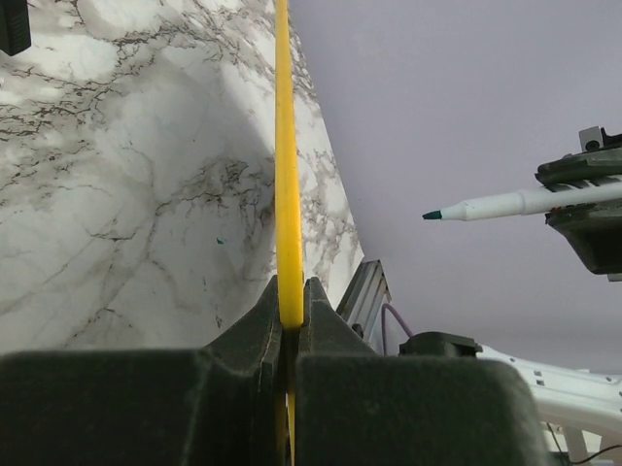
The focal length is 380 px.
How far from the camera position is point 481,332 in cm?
71.9

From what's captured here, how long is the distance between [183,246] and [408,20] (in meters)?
0.519

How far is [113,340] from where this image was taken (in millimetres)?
192

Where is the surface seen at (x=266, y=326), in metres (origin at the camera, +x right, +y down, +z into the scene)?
(-0.011, 0.021, 0.092)

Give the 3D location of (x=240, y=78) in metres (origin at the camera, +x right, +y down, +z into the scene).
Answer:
(-0.073, -0.160, 0.380)

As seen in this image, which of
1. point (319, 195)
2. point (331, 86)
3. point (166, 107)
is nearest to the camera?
point (166, 107)

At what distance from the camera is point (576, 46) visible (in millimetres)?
523

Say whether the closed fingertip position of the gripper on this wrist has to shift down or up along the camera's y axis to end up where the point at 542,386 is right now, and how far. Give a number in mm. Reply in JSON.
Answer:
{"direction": "down", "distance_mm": 138}

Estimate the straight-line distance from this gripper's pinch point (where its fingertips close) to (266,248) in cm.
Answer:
21.3

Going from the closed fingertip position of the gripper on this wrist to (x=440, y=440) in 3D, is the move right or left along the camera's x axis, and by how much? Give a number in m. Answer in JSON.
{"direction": "right", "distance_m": 0.016}

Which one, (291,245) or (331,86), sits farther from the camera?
(331,86)

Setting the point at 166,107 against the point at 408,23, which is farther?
the point at 408,23

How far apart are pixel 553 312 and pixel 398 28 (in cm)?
54.7

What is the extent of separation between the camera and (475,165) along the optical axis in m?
0.614

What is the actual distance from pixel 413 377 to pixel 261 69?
17.94 inches

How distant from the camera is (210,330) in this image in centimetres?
26.2

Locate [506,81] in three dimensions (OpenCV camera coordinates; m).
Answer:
(0.288, -0.234, 0.562)

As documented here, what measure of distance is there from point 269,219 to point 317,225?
126 millimetres

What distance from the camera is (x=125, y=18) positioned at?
24.7 cm

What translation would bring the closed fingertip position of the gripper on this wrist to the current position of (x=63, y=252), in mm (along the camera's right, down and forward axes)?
(-112, -12, 29)

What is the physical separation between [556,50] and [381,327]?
497 millimetres

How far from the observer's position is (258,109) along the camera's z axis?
1.316 ft

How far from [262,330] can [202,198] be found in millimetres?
214

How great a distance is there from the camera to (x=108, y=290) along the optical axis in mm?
196

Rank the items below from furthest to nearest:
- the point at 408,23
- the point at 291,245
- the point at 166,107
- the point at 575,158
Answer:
1. the point at 408,23
2. the point at 166,107
3. the point at 575,158
4. the point at 291,245

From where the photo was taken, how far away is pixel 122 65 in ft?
0.775
